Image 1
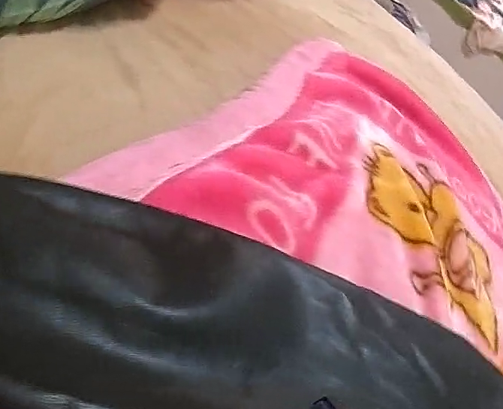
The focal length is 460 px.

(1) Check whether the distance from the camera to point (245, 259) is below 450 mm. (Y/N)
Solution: Y.
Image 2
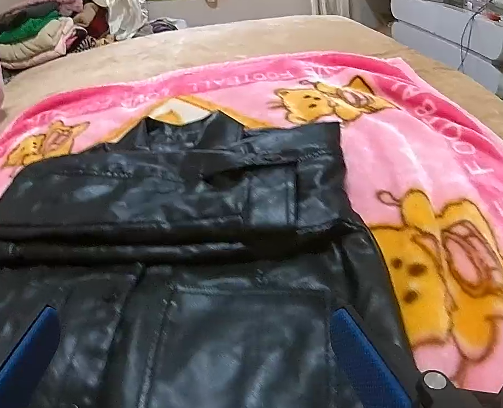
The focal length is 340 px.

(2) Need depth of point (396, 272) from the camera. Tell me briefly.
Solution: The photo places point (396, 272) at a depth of 272 mm.
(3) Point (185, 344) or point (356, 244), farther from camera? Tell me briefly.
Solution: For point (185, 344) versus point (356, 244), the deeper object is point (356, 244).
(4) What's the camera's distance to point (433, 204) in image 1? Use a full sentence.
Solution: Point (433, 204) in image 1 appears at a camera distance of 486 mm.
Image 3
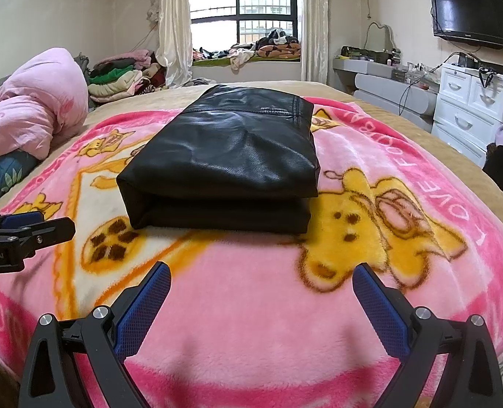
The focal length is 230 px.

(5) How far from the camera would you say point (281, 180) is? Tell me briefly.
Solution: Measured from the camera, point (281, 180) is 189 mm away.
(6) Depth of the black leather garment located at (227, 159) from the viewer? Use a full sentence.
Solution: The camera sees the black leather garment located at (227, 159) at a depth of 205 mm.
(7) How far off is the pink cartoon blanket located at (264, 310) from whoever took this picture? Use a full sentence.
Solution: Looking through the camera, the pink cartoon blanket located at (264, 310) is about 149 mm away.
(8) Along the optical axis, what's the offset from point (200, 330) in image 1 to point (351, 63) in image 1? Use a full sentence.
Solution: Point (351, 63) in image 1 is farther from the camera than point (200, 330) in image 1 by 424 mm.
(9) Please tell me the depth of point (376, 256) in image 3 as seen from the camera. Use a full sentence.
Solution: Along the camera's viewing axis, point (376, 256) in image 3 is 170 mm out.
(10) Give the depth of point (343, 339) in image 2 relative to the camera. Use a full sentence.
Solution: The camera sees point (343, 339) in image 2 at a depth of 106 mm.
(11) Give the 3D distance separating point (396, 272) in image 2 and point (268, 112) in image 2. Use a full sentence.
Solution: The estimated distance from point (268, 112) in image 2 to point (396, 272) in image 2 is 371 mm.
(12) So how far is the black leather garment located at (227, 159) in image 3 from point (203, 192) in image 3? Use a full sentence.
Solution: The distance from the black leather garment located at (227, 159) in image 3 to point (203, 192) in image 3 is 37 mm.
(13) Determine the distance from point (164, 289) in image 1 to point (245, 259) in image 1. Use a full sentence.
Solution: The 3D distance between point (164, 289) in image 1 and point (245, 259) in image 1 comes to 57 mm.
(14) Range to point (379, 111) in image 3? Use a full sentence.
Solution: The distance from the camera to point (379, 111) in image 3 is 713 mm.
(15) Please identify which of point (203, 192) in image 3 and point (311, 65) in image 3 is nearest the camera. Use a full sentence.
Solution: Point (203, 192) in image 3 and point (311, 65) in image 3 differ in depth, and the closer of them is point (203, 192) in image 3.
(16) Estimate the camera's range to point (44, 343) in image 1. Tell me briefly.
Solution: Point (44, 343) in image 1 is at a depth of 146 mm.
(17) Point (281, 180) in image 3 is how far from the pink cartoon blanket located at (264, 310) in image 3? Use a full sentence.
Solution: The estimated distance from point (281, 180) in image 3 to the pink cartoon blanket located at (264, 310) in image 3 is 106 mm.
